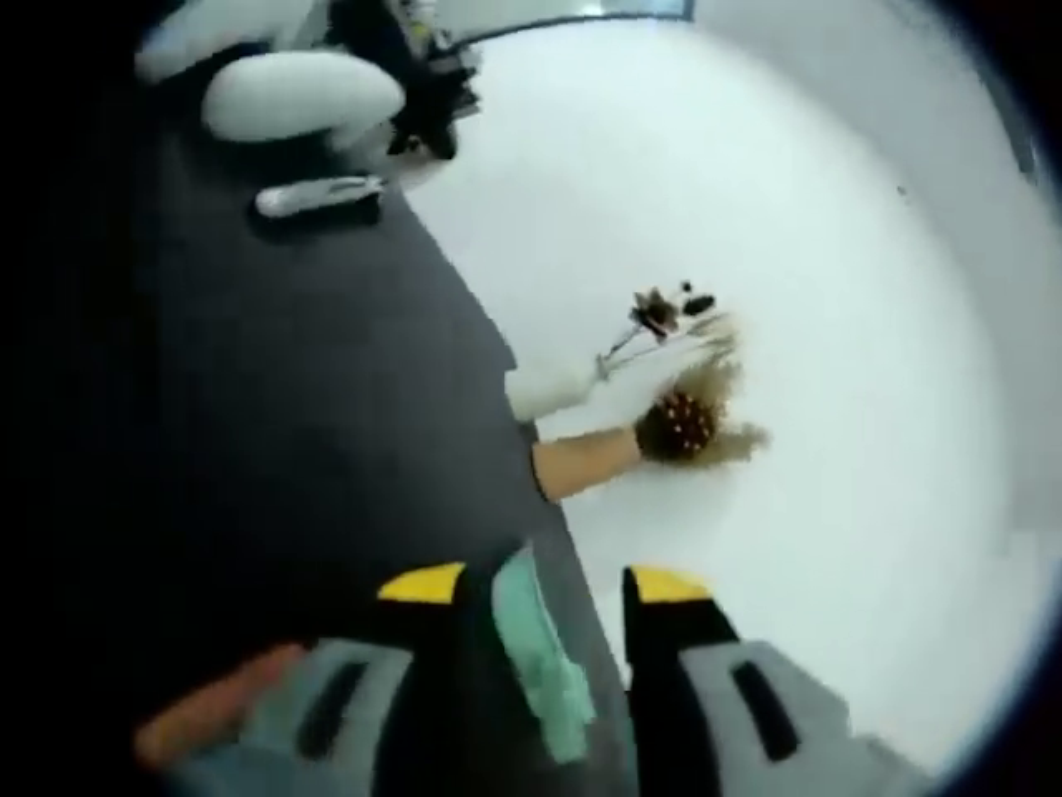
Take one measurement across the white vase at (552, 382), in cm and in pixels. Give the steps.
Real span ≈ 6.4 cm
Edge pixels: (546, 364), (561, 410)
Span in pixels = √((561 - 546)² + (410 - 364)²) = 48 px
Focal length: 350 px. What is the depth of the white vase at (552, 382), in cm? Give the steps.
Depth = focal length × real span / span in pixels = 350 × 6.4 / 48 = 46.7 cm
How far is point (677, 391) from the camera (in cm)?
46.0
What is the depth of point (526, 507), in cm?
35.3
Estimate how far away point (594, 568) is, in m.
0.56
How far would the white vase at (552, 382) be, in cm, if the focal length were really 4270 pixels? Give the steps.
Depth = focal length × real span / span in pixels = 4270 × 6.4 / 48 = 569.3 cm
